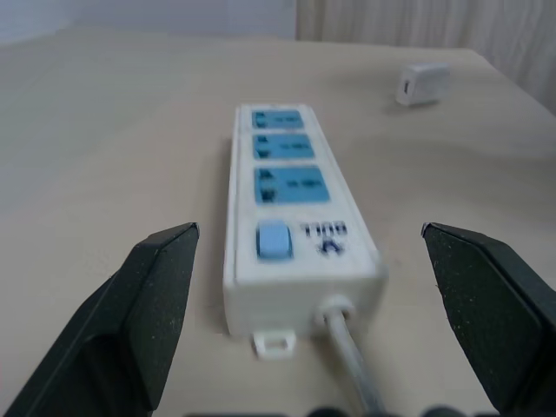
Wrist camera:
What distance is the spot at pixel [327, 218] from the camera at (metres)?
0.138m
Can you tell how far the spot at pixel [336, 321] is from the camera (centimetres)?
12.3cm
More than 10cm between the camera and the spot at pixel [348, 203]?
yes
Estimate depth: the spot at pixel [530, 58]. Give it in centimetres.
94.9cm
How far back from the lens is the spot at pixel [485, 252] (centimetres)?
7.5cm
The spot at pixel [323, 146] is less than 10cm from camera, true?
no
